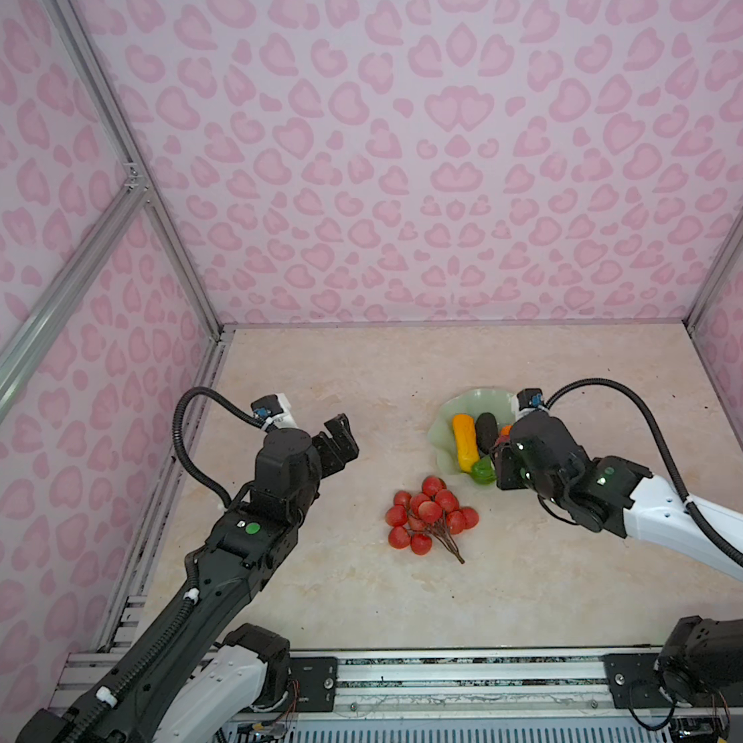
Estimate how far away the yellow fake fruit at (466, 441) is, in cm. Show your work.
Physical span ≈ 11.5 cm
Edge pixels: (462, 413), (470, 469)
Span in the image = √((470 − 462)² + (469 − 413)²) = 57 px
Focal length ≈ 500 px
Distance from the camera = focal length × physical span ÷ span in the image = 500 × 11.5 ÷ 57 = 100.9 cm
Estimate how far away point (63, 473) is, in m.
0.780
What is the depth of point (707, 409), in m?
1.076
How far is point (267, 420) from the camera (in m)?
0.659
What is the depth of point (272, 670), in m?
0.653
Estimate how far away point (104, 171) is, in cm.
87.9
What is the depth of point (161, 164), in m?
0.950
